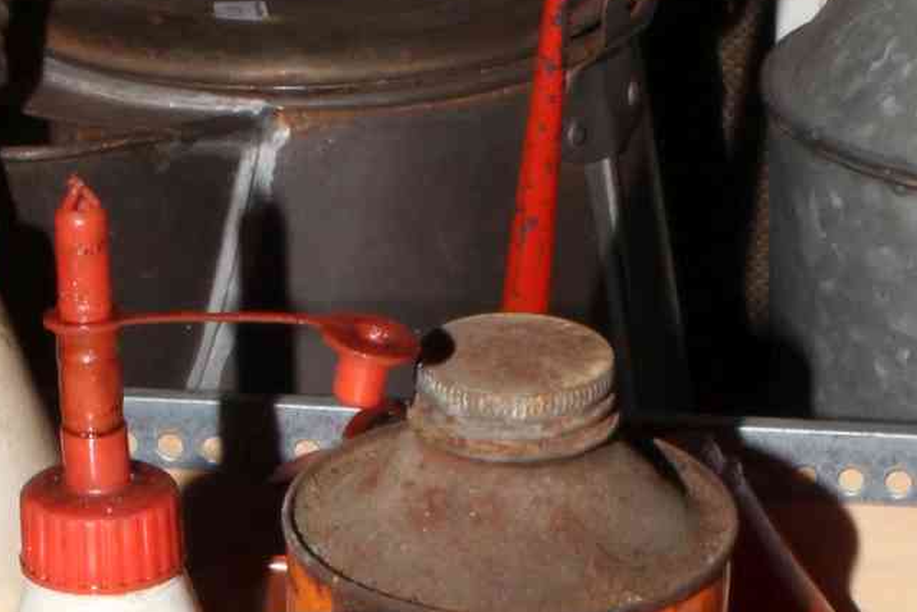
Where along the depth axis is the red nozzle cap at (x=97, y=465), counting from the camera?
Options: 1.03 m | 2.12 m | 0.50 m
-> 1.03 m
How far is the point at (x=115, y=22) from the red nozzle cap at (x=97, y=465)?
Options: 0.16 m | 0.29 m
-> 0.29 m
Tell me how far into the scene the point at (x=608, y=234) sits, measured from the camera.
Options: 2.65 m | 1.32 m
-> 1.32 m
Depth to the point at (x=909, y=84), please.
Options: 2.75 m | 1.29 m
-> 1.29 m
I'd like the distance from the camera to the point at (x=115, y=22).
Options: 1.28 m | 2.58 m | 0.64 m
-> 1.28 m
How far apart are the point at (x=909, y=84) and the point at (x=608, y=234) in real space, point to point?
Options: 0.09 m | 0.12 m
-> 0.09 m
